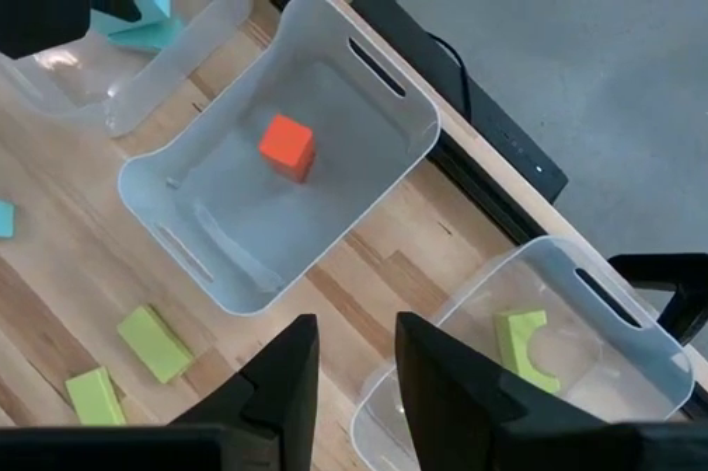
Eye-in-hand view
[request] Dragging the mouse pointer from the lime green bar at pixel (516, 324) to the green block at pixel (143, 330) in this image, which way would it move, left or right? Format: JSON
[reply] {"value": "left"}
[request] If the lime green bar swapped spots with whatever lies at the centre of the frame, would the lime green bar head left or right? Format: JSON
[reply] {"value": "left"}
